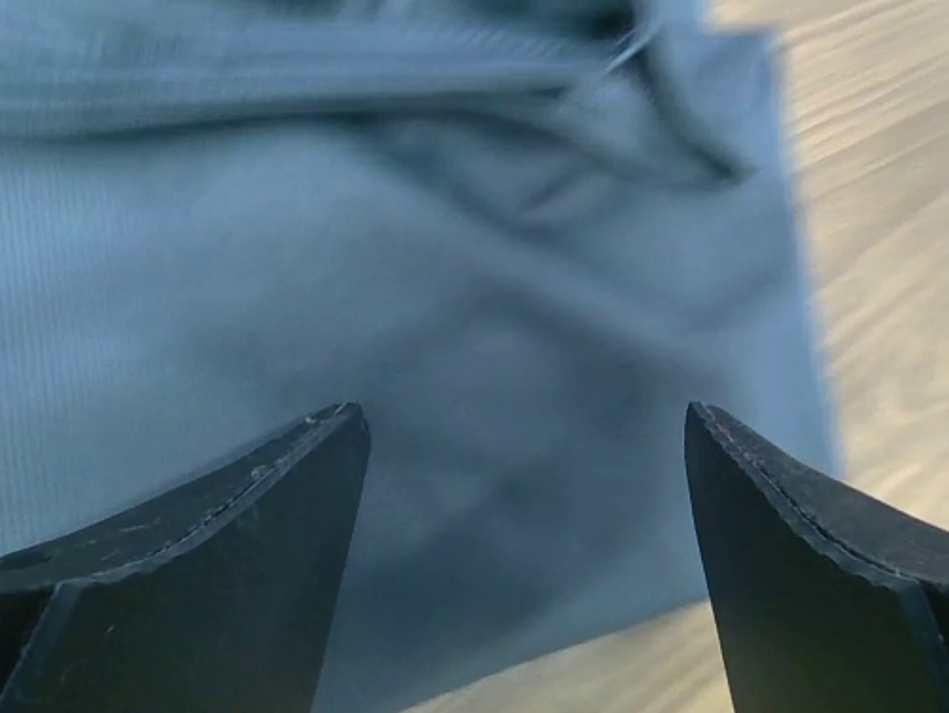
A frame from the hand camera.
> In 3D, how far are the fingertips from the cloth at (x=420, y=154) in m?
0.062
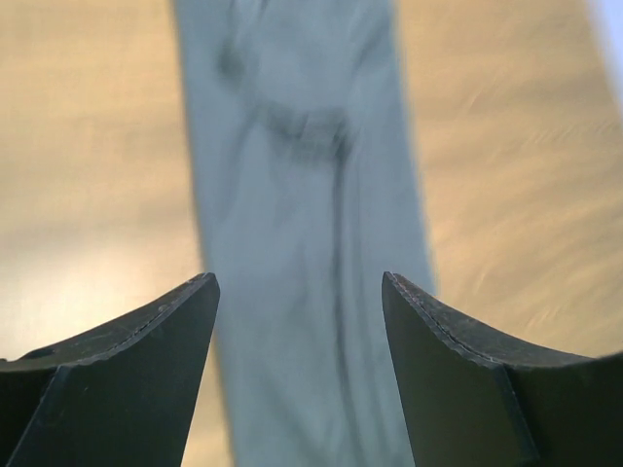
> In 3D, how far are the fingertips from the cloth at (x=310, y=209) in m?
0.197
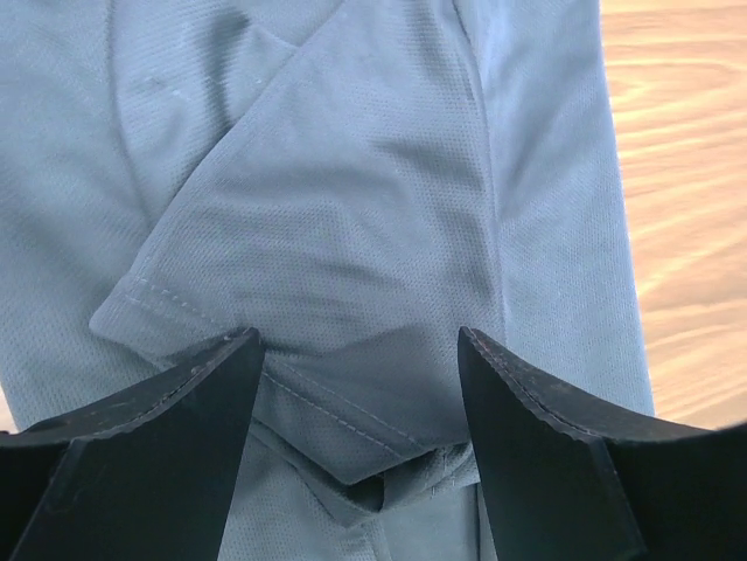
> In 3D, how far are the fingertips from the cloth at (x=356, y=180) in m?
0.052
